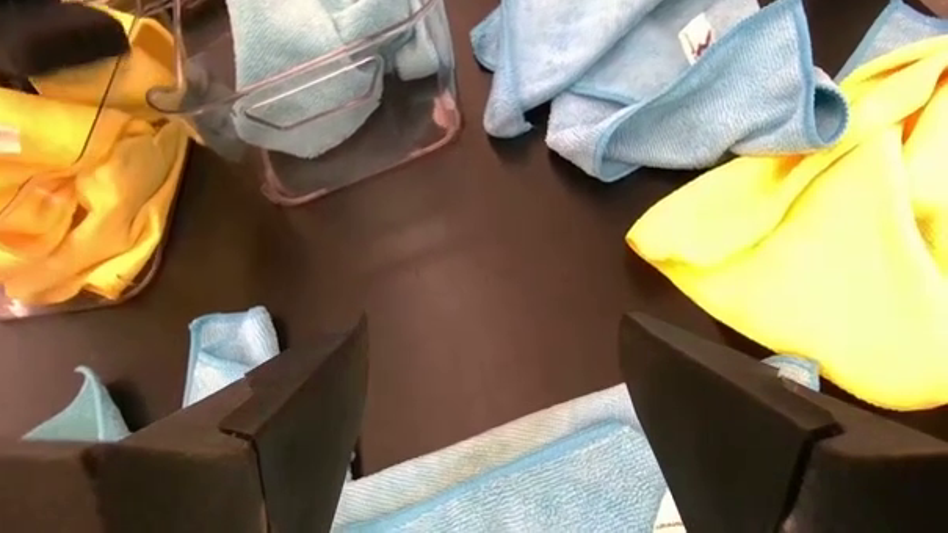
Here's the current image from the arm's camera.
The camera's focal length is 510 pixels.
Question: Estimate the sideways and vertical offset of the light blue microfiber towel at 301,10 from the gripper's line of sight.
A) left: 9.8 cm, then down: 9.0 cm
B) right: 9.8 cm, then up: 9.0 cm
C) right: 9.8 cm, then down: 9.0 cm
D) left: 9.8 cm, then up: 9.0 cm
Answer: D) left: 9.8 cm, then up: 9.0 cm

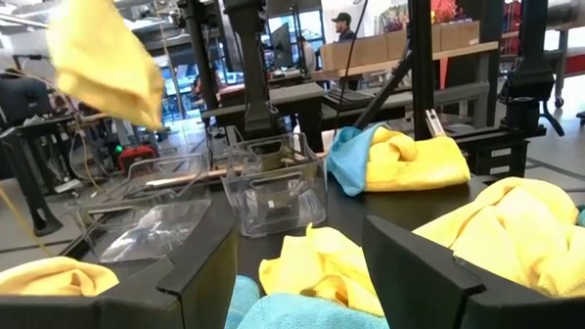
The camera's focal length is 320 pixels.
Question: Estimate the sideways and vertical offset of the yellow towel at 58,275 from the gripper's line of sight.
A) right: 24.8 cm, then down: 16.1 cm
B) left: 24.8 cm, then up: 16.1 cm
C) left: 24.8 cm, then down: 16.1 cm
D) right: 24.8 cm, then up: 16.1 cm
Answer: C) left: 24.8 cm, then down: 16.1 cm

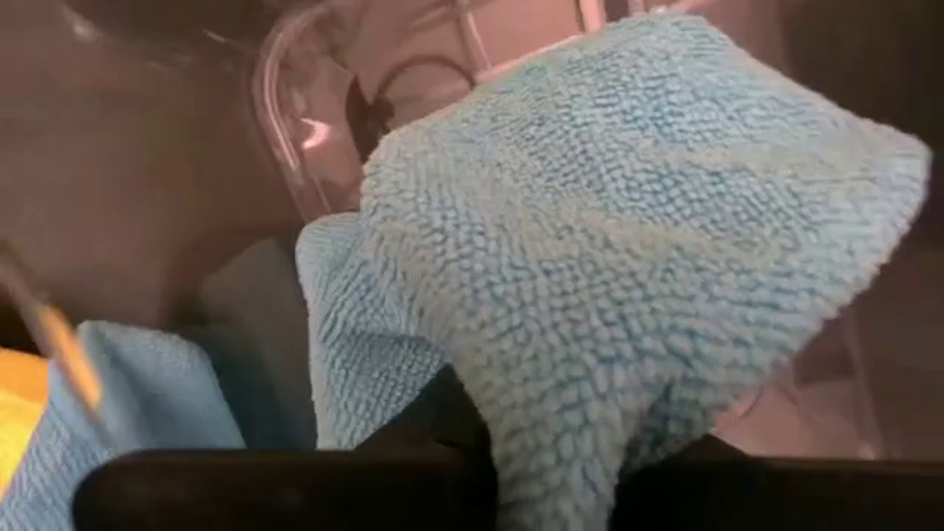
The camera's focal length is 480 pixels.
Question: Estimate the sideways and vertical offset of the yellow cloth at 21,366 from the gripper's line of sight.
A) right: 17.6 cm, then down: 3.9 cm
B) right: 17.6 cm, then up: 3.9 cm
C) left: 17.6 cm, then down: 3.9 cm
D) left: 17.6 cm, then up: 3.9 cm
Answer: C) left: 17.6 cm, then down: 3.9 cm

